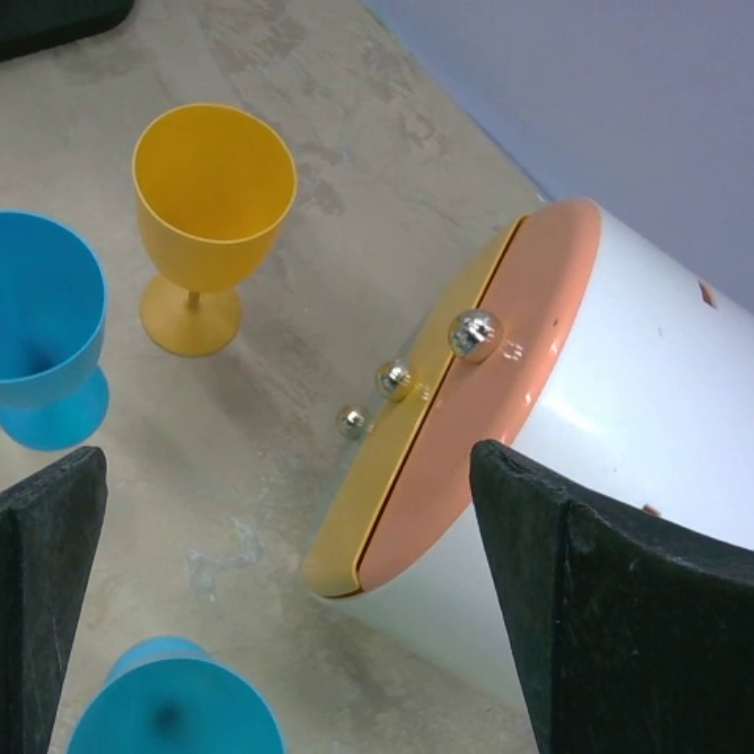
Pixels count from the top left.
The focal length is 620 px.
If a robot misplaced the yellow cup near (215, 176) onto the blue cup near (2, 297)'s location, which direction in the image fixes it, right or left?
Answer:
right
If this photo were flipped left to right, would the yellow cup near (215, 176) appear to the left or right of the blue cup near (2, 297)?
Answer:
left
